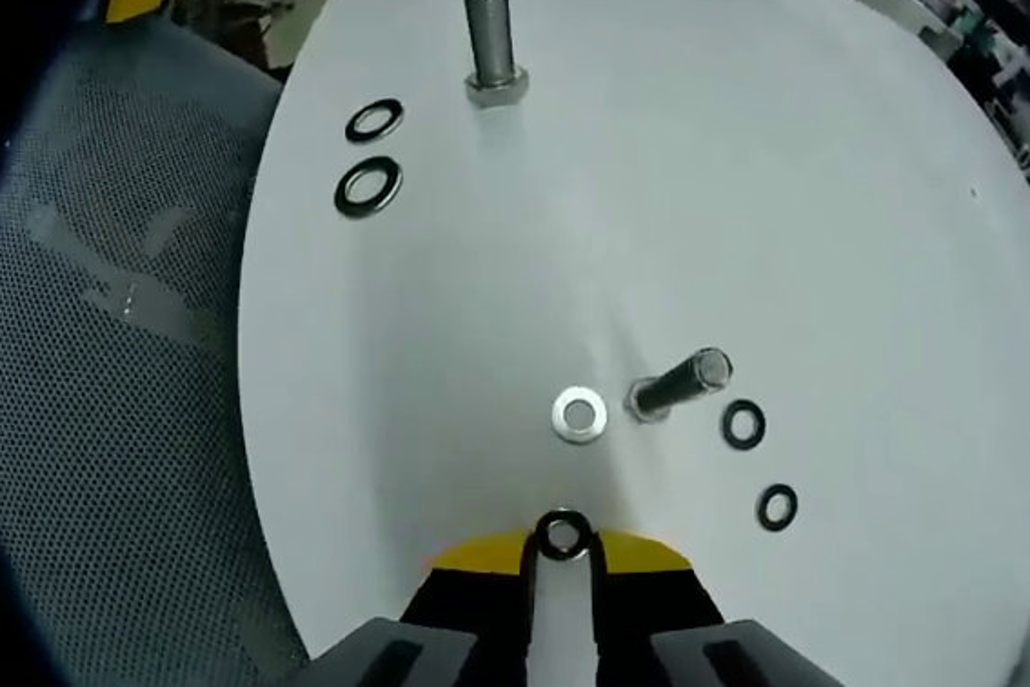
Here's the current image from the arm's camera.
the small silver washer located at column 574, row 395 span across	1.9 cm
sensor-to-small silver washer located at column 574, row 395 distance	13.6 cm
